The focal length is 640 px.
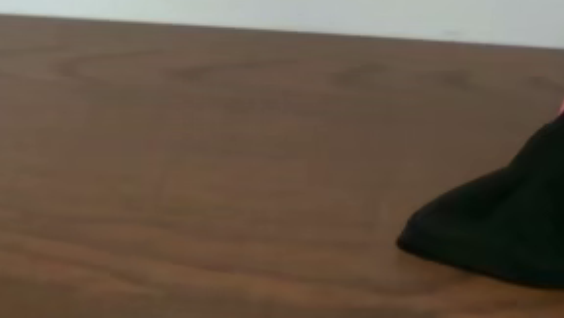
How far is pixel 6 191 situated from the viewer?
404 millimetres

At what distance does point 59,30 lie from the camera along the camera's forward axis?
0.611m

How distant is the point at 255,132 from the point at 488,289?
201 mm

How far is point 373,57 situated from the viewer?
0.578 metres

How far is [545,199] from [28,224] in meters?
0.303

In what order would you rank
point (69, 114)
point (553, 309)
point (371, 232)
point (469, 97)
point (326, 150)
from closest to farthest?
point (553, 309)
point (371, 232)
point (326, 150)
point (69, 114)
point (469, 97)

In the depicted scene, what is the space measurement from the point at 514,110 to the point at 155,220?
0.294 m

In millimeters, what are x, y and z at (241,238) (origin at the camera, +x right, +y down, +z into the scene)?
(-23, 45, 372)

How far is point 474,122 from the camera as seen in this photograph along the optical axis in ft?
1.589

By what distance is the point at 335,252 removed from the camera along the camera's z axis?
1.192 feet

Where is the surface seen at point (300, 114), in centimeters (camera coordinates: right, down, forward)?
(1.5, -3.5, 49.1)

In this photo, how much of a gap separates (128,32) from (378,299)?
39.1 centimetres

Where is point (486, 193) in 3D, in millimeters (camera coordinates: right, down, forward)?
(122, 20, 378)

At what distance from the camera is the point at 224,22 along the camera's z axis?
0.621 metres

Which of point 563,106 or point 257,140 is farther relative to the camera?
point 563,106

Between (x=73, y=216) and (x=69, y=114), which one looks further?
(x=69, y=114)

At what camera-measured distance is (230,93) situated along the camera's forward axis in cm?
51.5

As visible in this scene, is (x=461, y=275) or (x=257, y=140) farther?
(x=257, y=140)

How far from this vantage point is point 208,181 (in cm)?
41.6

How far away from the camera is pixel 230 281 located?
343mm

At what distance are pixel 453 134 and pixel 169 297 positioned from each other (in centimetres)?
24.7

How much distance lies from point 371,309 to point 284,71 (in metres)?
0.272

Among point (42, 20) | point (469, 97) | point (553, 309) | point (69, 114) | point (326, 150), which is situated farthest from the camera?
point (42, 20)
